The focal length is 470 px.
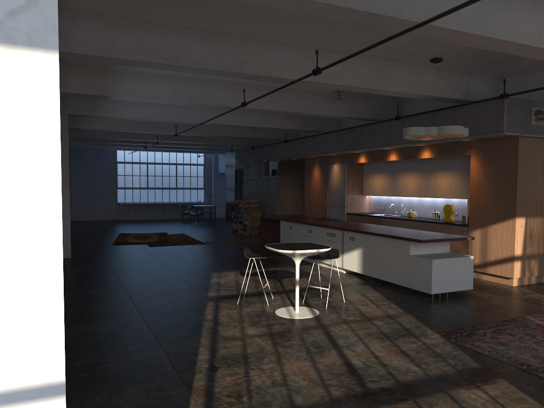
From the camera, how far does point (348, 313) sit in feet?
21.7

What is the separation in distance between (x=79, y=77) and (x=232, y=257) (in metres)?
5.35

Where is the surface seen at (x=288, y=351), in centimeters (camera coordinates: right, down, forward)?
(-3, 148, 509)

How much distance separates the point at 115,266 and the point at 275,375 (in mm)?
6989

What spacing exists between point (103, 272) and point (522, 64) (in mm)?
8868

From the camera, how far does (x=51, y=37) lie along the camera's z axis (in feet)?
2.71

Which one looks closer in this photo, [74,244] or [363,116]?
[363,116]

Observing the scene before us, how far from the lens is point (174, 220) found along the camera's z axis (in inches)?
944

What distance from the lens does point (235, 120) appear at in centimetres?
1305

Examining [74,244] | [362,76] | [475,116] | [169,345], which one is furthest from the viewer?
[74,244]

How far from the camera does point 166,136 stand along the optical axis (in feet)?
58.5

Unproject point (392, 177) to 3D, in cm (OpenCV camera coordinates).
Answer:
(265, -98, 1236)

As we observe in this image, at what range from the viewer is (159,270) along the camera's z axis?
32.6ft

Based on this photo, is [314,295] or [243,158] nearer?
[314,295]

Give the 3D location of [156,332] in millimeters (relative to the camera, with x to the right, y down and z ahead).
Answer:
(-1636, 1437, 5703)

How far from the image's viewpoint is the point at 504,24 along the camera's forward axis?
5.35m

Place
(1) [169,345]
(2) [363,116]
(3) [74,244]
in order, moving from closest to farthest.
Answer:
(1) [169,345] → (2) [363,116] → (3) [74,244]

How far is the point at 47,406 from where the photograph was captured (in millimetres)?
858

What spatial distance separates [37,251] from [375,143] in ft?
35.7

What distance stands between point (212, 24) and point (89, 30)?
5.16 ft

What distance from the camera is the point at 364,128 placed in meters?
11.7

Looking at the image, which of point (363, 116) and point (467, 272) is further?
point (363, 116)

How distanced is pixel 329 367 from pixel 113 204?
2174 cm
